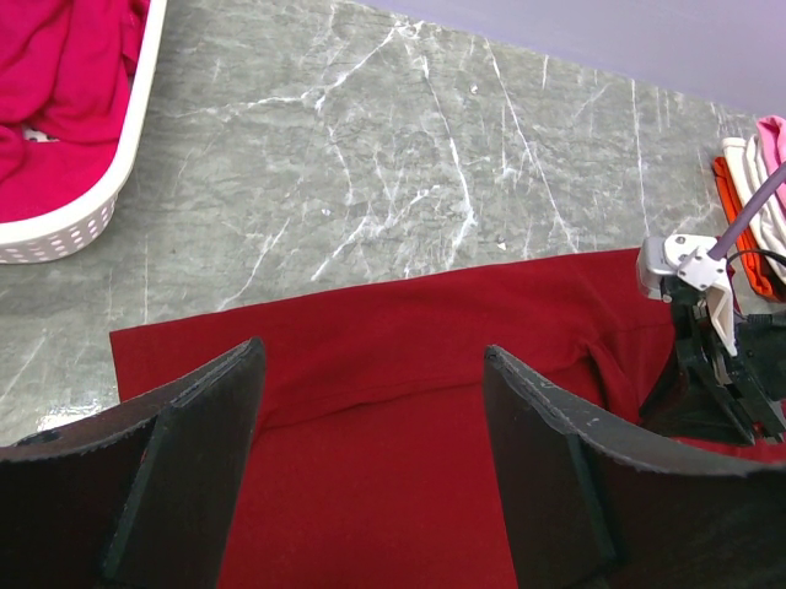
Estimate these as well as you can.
| end effector to the red cloth at (370, 490) axial (cm) | 3.2 |
| the red cloth at (370, 490) horizontal offset from tool tip (cm; positive means right) | -1.0 |
